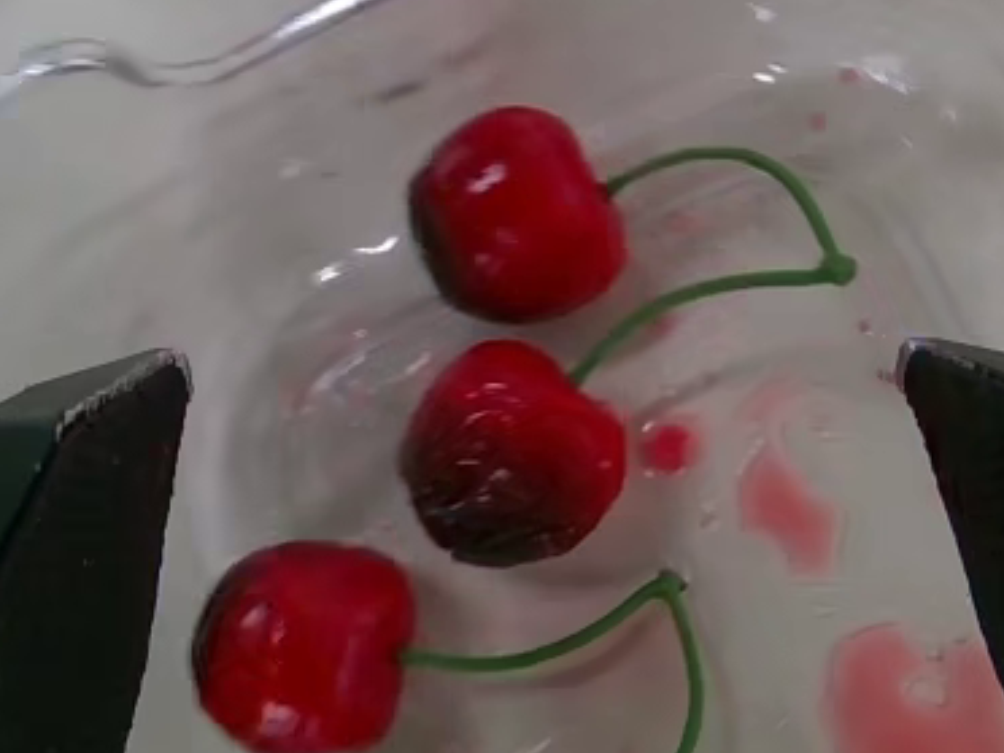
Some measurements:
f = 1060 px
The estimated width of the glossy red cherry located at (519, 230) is 2.6 cm.
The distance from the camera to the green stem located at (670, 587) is 15.3 cm.
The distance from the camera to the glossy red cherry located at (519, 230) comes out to 14.4 cm.
